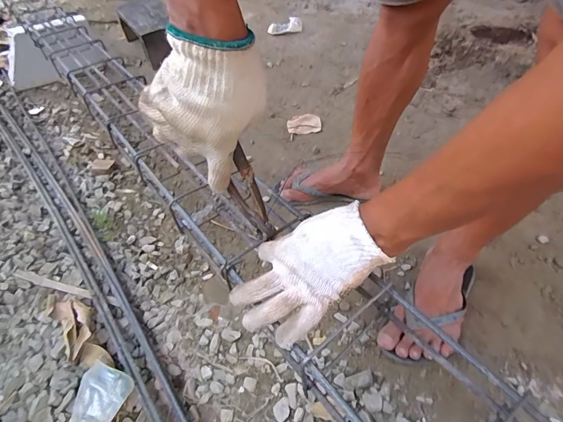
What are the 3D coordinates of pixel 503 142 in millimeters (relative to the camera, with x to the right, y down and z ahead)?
(141, -44, 232)

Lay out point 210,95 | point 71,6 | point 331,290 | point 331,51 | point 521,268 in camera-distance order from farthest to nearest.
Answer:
point 71,6 > point 331,51 > point 521,268 > point 331,290 > point 210,95

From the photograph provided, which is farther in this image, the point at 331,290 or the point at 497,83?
the point at 497,83

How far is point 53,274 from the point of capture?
702 millimetres

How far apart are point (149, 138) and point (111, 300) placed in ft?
1.110

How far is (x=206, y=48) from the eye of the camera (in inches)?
11.99

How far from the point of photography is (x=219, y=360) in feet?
2.097

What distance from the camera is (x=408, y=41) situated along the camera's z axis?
0.594m

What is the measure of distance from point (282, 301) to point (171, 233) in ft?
1.713

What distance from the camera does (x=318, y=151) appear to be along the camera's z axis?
1011 millimetres

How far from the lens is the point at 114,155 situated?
1.051 metres

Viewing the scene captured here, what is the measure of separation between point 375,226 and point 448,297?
13.92 inches

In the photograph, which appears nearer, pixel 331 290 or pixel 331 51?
pixel 331 290

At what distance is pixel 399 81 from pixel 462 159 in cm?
44.2

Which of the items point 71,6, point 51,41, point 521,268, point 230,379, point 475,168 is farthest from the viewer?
point 71,6

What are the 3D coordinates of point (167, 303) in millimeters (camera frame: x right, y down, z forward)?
(-220, 178, 714)

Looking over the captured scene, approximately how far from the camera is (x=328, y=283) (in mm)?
392

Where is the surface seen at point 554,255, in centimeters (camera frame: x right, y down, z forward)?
(54.3, 8.8, 73.5)

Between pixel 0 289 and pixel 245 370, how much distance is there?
45.0 cm

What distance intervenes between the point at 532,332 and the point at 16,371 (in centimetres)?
85.1

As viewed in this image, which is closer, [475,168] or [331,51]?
[475,168]

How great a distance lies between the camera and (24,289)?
0.661 m

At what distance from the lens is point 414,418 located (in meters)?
0.561
